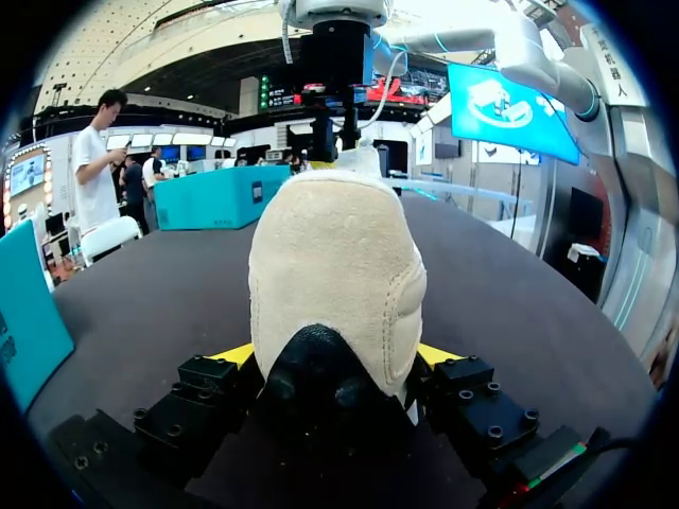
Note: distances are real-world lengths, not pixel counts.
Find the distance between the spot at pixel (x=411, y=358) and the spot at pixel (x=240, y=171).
about 19.6 in
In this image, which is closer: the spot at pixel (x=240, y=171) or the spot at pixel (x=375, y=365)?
the spot at pixel (x=375, y=365)
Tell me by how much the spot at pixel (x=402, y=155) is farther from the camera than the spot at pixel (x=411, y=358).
about 238.7 in
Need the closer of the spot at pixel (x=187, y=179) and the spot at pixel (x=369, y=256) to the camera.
the spot at pixel (x=369, y=256)
